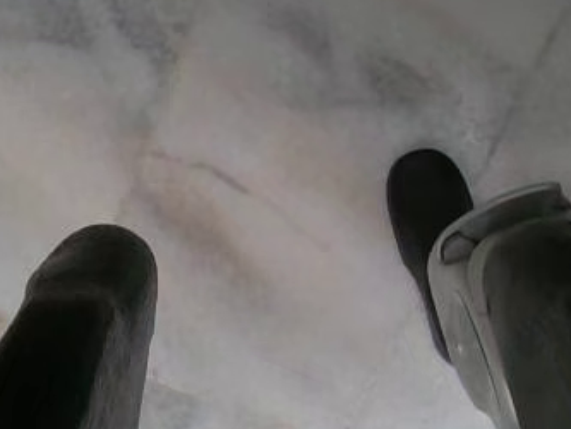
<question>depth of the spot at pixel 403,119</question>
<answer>approximately 601 mm</answer>
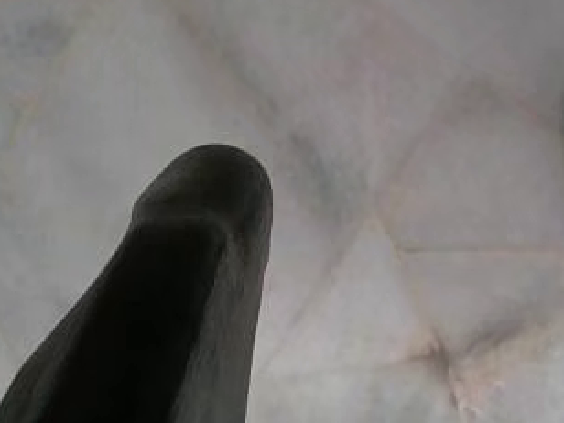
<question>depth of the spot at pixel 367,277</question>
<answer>approximately 634 mm</answer>
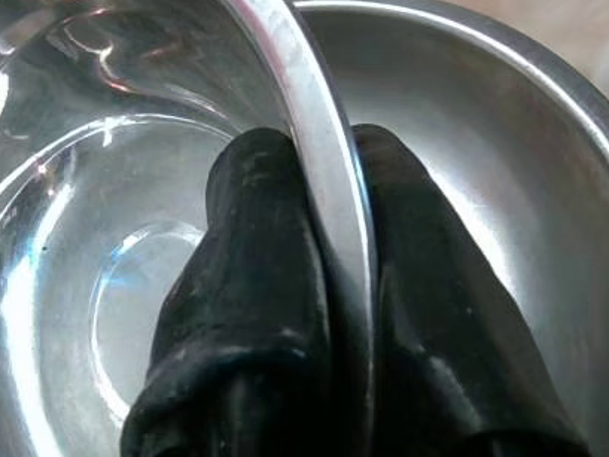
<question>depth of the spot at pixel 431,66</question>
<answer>approximately 137 mm</answer>
